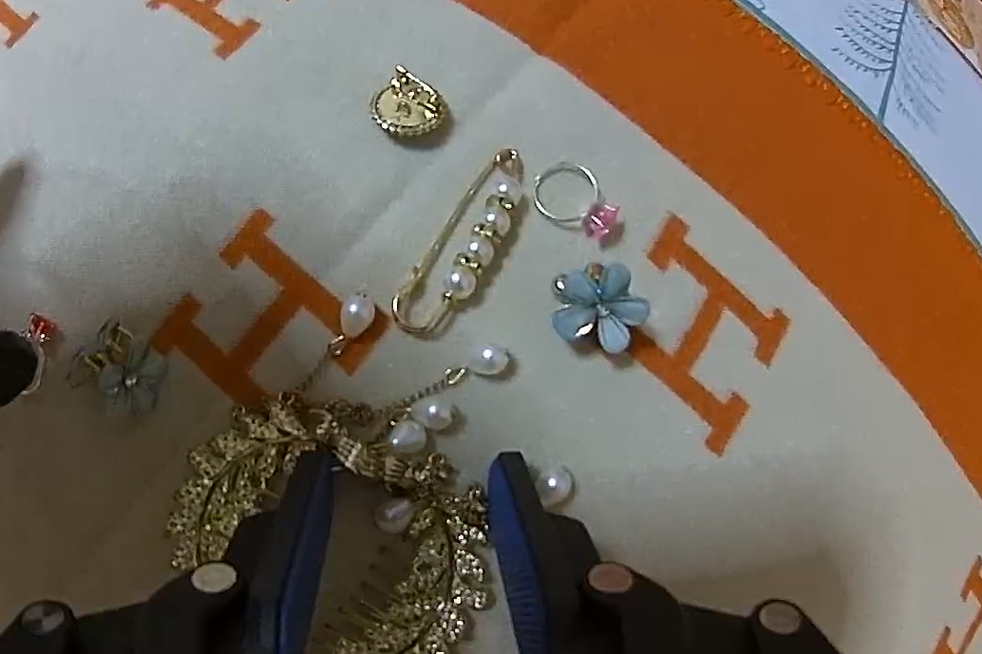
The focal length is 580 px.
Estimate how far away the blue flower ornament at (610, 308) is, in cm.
13.9
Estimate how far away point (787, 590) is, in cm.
12.0
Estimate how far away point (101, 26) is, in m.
0.157
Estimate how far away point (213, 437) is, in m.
0.129
